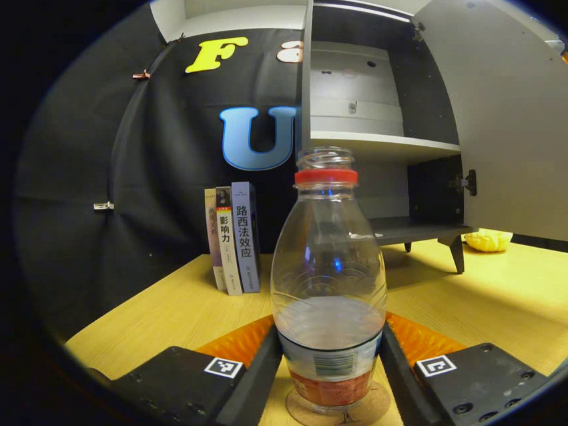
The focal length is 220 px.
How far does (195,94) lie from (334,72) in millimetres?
597

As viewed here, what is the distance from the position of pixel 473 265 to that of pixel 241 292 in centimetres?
60.6

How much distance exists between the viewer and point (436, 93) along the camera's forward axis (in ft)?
1.232

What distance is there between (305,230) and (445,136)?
1.752ft

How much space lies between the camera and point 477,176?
295mm

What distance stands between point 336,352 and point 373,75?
88.9cm

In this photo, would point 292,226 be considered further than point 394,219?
No

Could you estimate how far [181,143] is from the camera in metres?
0.774

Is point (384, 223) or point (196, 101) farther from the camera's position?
point (196, 101)

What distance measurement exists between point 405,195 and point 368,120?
310 millimetres

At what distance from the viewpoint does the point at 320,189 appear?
0.096 m

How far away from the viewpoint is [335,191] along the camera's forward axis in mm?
95

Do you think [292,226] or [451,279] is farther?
[451,279]

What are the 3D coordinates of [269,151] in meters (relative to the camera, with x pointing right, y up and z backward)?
(-0.061, 0.268, -0.794)

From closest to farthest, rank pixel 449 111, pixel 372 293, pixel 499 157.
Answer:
pixel 372 293
pixel 499 157
pixel 449 111

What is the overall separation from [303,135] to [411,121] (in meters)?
0.471

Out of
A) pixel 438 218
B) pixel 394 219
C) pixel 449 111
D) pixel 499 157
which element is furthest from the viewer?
pixel 394 219

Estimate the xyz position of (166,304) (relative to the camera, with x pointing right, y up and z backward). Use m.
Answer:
(-0.265, -0.215, -0.371)

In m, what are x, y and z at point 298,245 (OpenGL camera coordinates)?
(0.006, -0.016, -0.093)

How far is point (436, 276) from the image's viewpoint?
15.30 inches

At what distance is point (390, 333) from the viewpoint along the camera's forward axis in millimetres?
89

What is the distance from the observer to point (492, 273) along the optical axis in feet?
1.032

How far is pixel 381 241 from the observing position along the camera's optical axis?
341 mm
